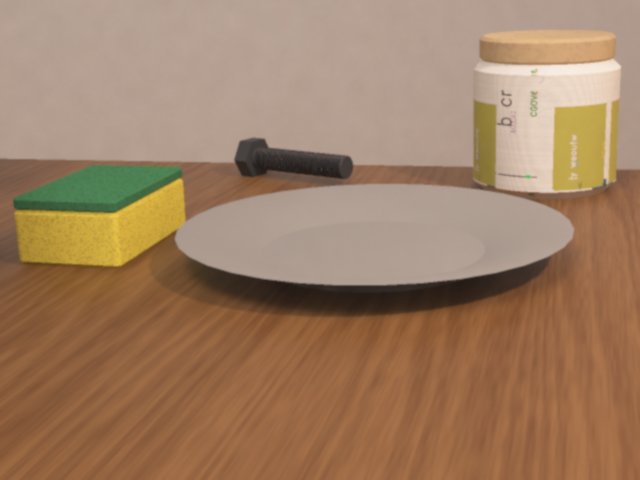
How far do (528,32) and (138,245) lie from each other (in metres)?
0.292

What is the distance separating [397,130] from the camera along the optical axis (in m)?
3.265

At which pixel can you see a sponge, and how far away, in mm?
(99, 215), 507 mm

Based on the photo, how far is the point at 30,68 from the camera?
312.6 cm

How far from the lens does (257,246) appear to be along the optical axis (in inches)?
20.68

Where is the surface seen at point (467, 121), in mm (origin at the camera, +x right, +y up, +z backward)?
(465, 374, -3276)

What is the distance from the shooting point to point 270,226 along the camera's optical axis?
21.82 inches

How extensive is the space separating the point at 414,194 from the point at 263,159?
151mm

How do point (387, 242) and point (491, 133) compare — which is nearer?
point (387, 242)

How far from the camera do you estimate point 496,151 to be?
62.9cm

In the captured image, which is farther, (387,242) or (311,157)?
(311,157)

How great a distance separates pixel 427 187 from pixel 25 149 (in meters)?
2.774

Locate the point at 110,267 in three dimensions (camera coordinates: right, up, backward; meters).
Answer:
(-0.104, -0.014, -0.514)

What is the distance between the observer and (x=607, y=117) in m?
0.619

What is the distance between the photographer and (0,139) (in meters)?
3.173

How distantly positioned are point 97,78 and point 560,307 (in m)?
2.868

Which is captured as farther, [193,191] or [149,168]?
[193,191]

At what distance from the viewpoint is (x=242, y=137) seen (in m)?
3.231

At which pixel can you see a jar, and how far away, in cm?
[546,113], 60.7 cm
